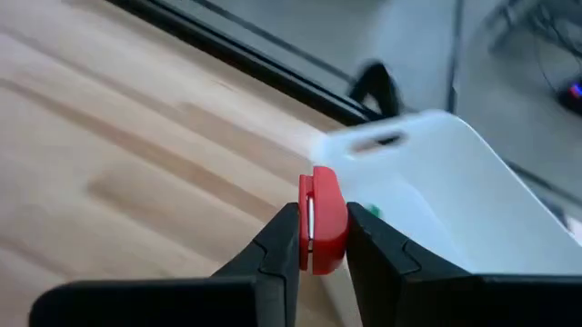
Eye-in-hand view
* **depth excess of the surface at (14, 39) over the surface at (338, 196):** 14.8 cm
* **the black frame rail located at (237, 45) distance from lens:** 30.9 cm
* **relative depth the surface at (263, 133) wrt the surface at (232, 249):** 6.5 cm
* **Euclidean the surface at (338, 196)–the black frame rail located at (237, 45):** 25.8 cm
* **dist the surface at (263, 133) to the surface at (93, 105):** 14.3 cm
